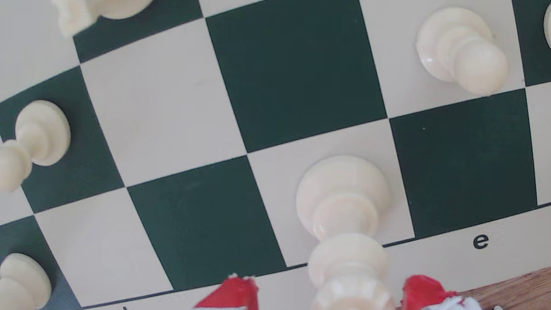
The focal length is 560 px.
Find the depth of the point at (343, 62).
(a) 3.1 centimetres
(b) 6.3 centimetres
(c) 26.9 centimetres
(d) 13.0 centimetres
d
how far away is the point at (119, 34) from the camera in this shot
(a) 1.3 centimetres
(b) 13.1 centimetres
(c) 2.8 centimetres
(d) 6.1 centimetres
b
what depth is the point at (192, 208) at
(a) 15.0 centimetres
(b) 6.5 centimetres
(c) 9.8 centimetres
a
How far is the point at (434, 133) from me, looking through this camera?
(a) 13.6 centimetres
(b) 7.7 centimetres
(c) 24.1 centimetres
a
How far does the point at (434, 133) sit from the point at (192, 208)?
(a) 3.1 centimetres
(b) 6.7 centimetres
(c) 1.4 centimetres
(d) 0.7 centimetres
b
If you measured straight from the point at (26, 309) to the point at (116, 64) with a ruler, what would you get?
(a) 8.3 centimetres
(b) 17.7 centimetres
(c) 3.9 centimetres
a
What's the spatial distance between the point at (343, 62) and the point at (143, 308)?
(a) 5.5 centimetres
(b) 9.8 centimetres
b
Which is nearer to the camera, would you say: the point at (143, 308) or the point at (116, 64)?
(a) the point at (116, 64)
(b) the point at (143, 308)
a
